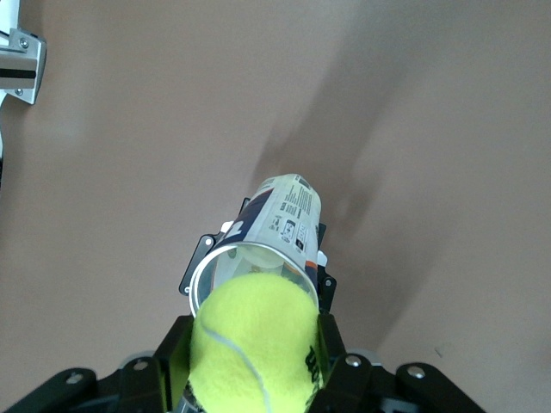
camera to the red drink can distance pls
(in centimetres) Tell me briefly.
I can't spot any red drink can.
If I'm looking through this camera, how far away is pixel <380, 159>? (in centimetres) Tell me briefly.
Looking through the camera, pixel <380, 159> is about 39.9 cm away.
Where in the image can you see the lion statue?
I'd need a view that shows the lion statue, and this one doesn't.
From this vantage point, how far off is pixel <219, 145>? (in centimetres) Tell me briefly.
The distance between the lens and pixel <219, 145> is 41.9 cm.
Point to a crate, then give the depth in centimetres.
I don't see any crate in this image.
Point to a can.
<271, 233>
